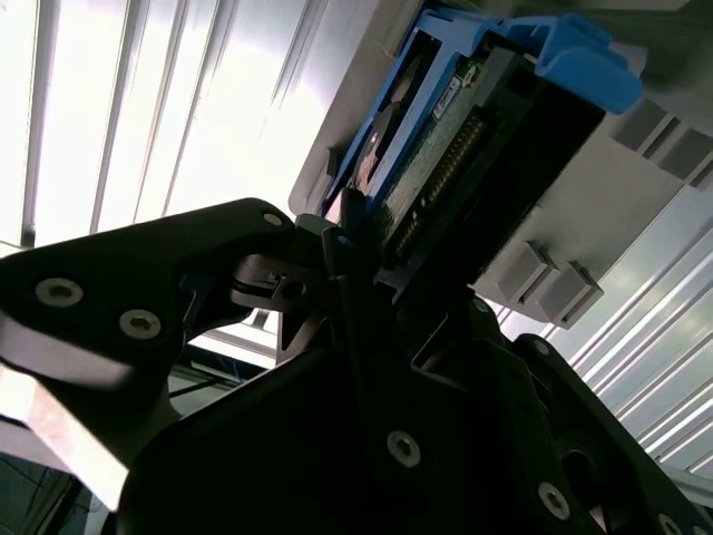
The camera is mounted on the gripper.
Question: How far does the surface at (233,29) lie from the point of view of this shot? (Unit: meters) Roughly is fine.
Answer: Approx. 0.22m.

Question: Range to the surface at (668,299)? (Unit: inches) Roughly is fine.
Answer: Approx. 12in.

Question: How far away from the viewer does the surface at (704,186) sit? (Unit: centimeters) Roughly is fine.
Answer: Approx. 24cm.

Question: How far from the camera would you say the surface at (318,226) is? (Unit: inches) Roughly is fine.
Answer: Approx. 5in.

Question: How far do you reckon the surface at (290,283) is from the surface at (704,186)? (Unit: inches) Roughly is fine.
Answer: Approx. 10in.

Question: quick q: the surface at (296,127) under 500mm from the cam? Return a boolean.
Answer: True

